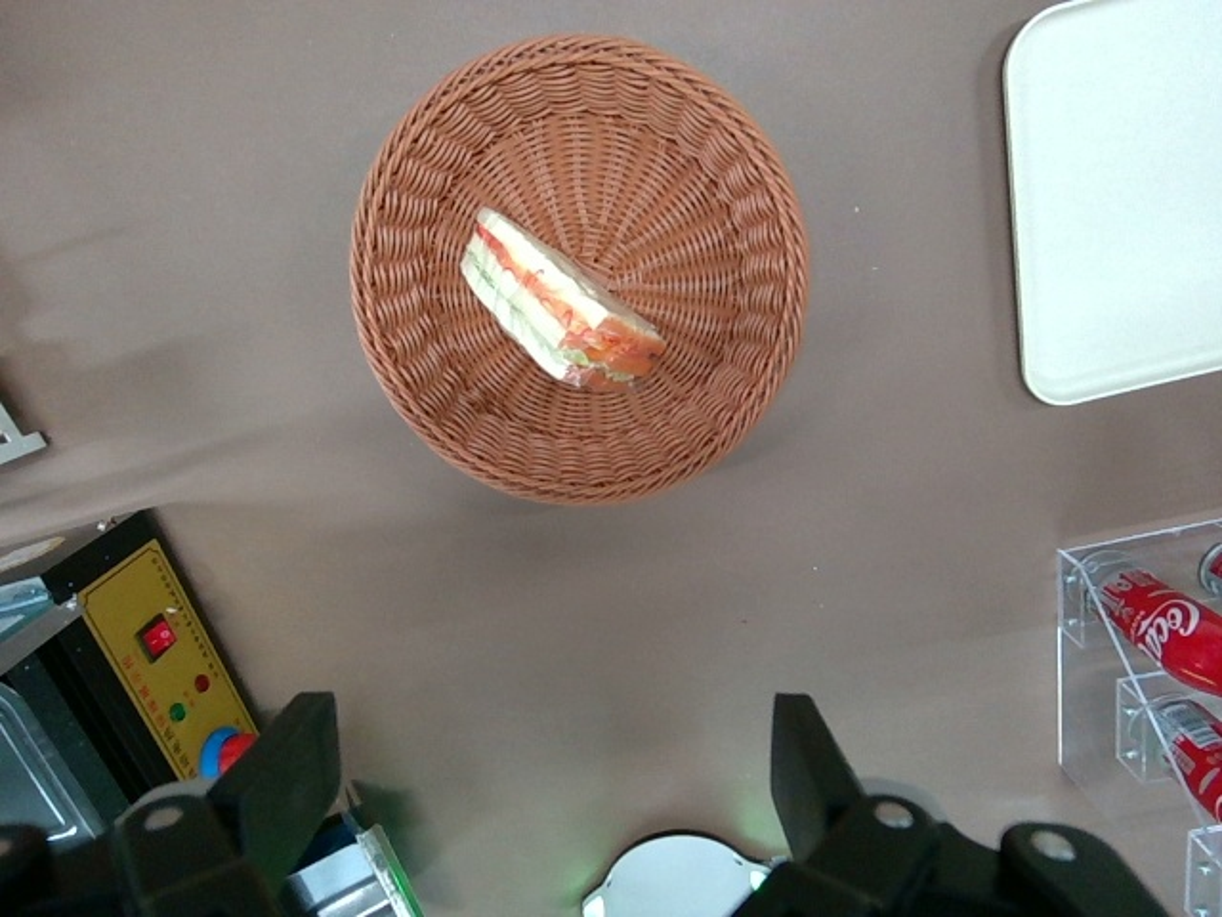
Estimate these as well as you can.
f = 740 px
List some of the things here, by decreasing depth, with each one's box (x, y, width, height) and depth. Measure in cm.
clear acrylic rack: [1058, 520, 164, 397], 66.0 cm
red cola bottle: [1083, 550, 139, 145], 51.3 cm
white tray: [1004, 0, 218, 405], 49.1 cm
brown wicker basket: [351, 36, 457, 468], 48.7 cm
wrapped sandwich: [460, 208, 204, 182], 41.4 cm

